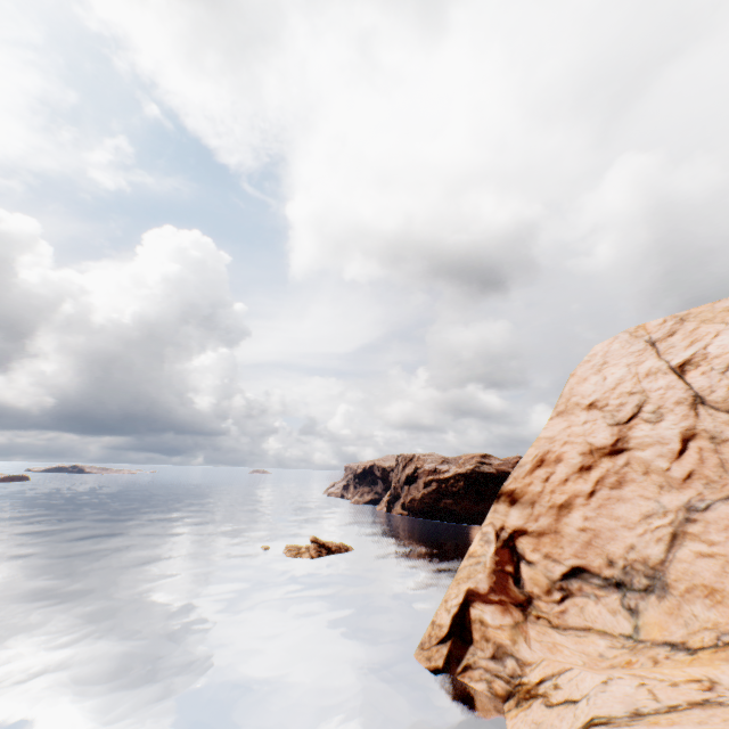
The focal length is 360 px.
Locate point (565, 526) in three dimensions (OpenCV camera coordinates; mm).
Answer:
(16573, 13380, 30047)

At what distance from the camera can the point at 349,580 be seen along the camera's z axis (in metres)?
41.4

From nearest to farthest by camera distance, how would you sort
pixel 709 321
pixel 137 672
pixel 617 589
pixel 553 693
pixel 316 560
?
pixel 553 693 → pixel 137 672 → pixel 617 589 → pixel 709 321 → pixel 316 560

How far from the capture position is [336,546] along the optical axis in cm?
5400

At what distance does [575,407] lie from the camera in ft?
118

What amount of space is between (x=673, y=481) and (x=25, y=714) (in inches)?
1633

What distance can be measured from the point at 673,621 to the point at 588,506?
28.4 ft

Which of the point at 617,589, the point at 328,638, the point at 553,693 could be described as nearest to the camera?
the point at 553,693

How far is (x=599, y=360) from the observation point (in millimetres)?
37312

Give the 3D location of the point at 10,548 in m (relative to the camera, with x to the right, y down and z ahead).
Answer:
(-48.15, 25.05, 49.62)

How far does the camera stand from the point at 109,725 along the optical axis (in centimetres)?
1831

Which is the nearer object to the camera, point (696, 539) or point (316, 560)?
point (696, 539)

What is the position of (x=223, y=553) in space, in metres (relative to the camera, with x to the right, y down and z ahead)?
(-19.77, 26.49, 51.22)

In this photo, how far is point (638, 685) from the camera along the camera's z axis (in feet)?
53.9

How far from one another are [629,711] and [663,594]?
11.4m

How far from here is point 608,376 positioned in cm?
3506

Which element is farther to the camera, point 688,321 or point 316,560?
point 316,560

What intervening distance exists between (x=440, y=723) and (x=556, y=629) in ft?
36.7

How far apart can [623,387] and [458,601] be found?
23.6 metres

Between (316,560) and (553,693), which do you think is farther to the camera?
(316,560)

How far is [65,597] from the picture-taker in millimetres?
33844

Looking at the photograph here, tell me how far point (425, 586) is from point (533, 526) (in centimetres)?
1565

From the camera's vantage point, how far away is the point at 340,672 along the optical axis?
76.9ft
